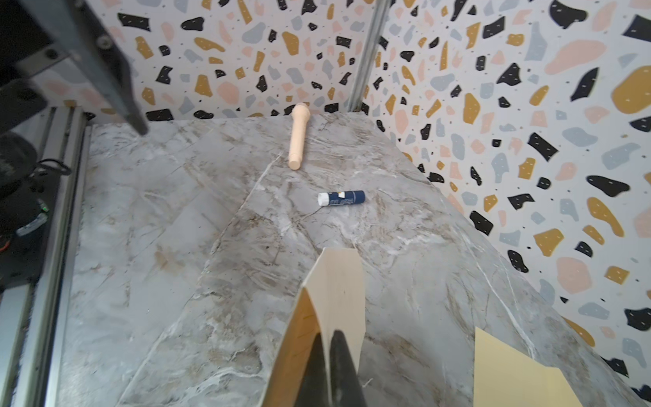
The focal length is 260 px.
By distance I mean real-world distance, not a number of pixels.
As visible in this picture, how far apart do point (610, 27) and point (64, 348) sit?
2.695ft

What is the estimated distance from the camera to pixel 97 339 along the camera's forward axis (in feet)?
1.024

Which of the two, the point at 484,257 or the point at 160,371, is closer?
the point at 160,371

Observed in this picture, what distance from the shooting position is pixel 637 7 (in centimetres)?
35.4

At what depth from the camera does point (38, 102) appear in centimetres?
15.4

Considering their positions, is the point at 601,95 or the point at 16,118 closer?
the point at 16,118

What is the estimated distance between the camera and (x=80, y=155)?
0.490 m

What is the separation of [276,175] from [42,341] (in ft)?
1.283

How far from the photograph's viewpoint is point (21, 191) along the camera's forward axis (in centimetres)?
35.0

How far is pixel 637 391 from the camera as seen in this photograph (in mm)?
426

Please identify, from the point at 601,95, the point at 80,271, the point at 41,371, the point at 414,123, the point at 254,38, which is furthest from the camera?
the point at 414,123

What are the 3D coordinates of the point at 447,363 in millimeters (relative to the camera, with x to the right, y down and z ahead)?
(173, 211, 377)

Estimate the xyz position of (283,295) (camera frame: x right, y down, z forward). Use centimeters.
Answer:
(-6.1, 12.6, 39.2)

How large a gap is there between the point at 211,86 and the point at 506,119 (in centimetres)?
68.8

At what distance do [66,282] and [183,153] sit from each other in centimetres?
28.2

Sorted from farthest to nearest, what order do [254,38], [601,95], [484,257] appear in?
[254,38]
[484,257]
[601,95]

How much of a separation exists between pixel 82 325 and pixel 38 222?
6.55 inches

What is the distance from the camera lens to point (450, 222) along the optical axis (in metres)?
0.584

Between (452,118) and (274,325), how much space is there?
22.43 inches

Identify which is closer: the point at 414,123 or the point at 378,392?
the point at 378,392

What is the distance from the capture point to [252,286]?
39.2 centimetres

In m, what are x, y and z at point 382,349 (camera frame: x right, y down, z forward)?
(0.080, 0.190, 0.371)

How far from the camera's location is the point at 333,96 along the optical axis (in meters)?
0.858
